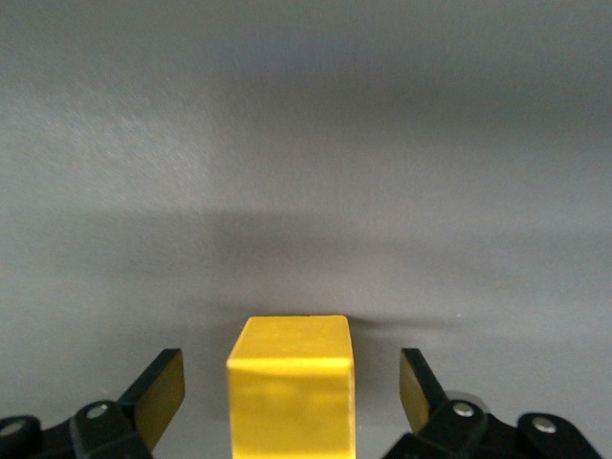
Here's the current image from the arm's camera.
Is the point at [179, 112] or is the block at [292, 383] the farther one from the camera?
the point at [179, 112]

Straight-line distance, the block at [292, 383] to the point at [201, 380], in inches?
around 3.1 inches

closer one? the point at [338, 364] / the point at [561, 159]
the point at [338, 364]

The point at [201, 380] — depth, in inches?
around 7.5 inches

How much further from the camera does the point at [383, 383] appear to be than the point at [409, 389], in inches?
around 2.2 inches

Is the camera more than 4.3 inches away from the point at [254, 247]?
yes

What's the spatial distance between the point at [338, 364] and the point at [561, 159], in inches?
around 5.6 inches

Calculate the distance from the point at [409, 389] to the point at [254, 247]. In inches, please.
around 3.7 inches

